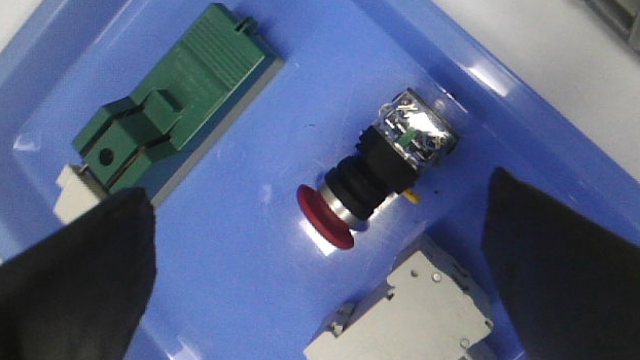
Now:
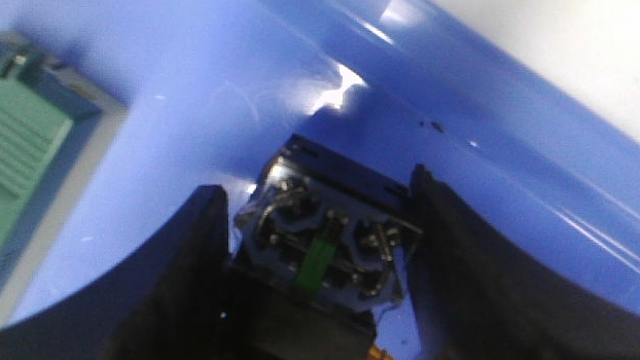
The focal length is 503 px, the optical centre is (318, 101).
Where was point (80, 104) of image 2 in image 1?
[267, 50]
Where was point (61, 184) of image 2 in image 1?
[245, 93]
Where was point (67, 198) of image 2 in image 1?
[244, 103]
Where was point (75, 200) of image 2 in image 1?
[245, 107]
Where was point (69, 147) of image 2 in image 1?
[257, 71]
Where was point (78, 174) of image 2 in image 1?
[253, 91]
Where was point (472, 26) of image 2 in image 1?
[482, 45]
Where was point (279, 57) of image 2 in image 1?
[371, 46]
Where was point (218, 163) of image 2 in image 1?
[326, 100]
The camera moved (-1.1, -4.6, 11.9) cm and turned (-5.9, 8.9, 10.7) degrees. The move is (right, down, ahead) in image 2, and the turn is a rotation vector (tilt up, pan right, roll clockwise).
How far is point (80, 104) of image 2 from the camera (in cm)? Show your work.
In image 1: (267, 50)
Lens distortion: small
With the camera's turn undone = (267, 50) rotated by (5.9, -8.9, -10.7) degrees = (171, 13)
Shift in x = 171 - 80 = 91 px
Pixels from centre = 171 - 318 = -147 px
Depth = (focal length * move right - pixels from centre * move ahead) / shift = (503 * (-1.1) - (-147) * 11.9) / 91 = (-553.3 - (-1749.3)) / 91 = 1196 / 91 = 13.1 cm
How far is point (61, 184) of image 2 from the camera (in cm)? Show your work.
In image 1: (245, 93)
Lens distortion: small
With the camera's turn undone = (245, 93) rotated by (5.9, -8.9, -10.7) degrees = (157, 62)
Shift in y = 62 - 184 = -122 px
Pixels from centre = 62 - 101 = -39 px
Depth = (focal length * move down - pixels from centre * move ahead) / shift = (503 * (-4.6) - (-39) * 11.9) / (-122) = (-2313.8 - (-464.1)) / (-122) = -1849.7 / (-122) = 15.2 cm
